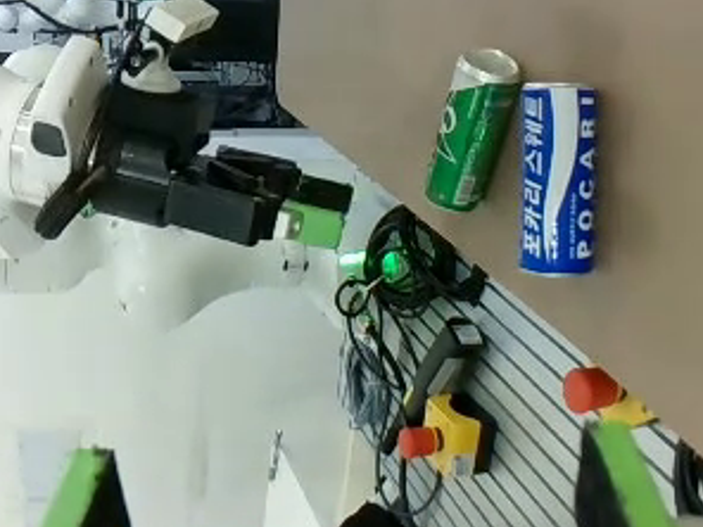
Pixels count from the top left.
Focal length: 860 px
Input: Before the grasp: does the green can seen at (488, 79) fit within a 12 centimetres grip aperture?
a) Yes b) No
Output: a)
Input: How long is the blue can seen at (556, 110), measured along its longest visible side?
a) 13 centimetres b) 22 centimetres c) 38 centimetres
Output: a)
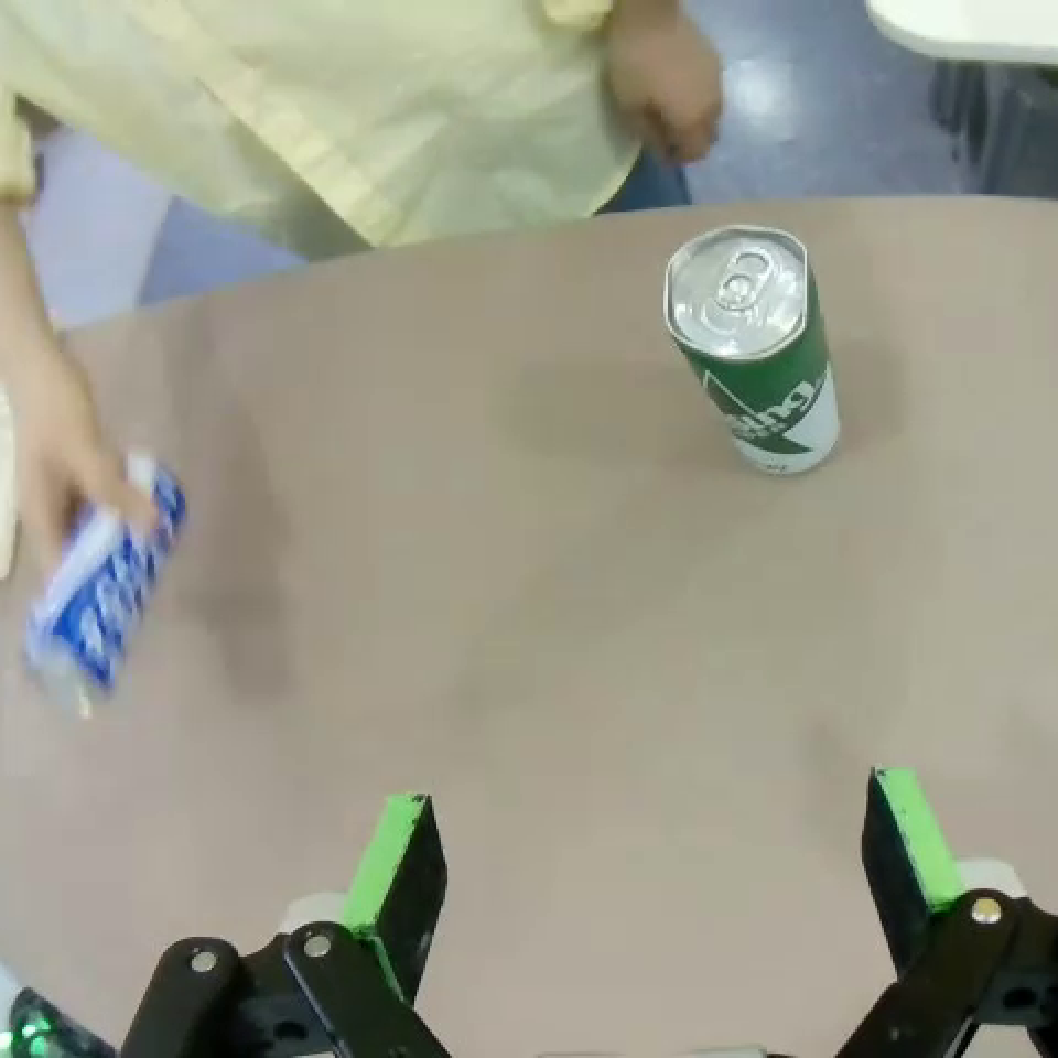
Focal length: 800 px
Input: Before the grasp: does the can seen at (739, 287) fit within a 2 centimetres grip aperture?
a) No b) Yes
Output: a)
